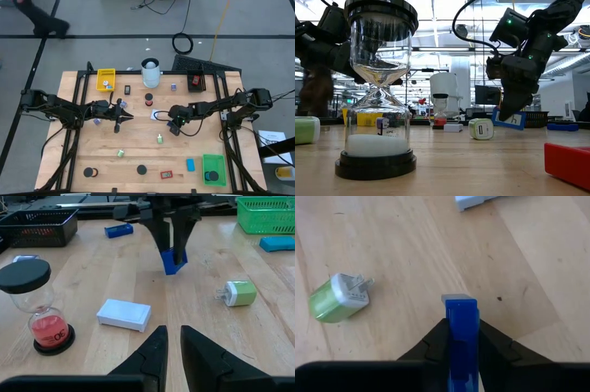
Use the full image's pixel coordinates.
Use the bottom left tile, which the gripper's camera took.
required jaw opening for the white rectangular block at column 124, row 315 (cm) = 3.6
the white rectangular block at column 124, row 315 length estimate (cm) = 6.3
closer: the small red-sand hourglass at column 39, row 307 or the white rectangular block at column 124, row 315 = small red-sand hourglass
